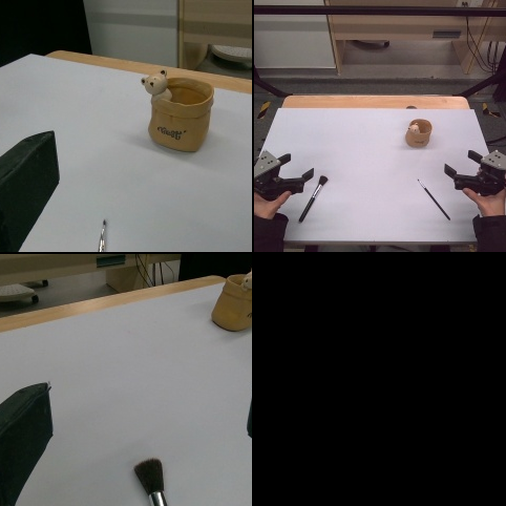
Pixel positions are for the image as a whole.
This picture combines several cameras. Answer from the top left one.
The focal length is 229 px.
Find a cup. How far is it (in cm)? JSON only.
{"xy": [180, 115], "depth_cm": 26.8}
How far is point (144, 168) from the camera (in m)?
0.290
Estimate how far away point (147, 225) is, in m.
0.230
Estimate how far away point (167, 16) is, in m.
1.455
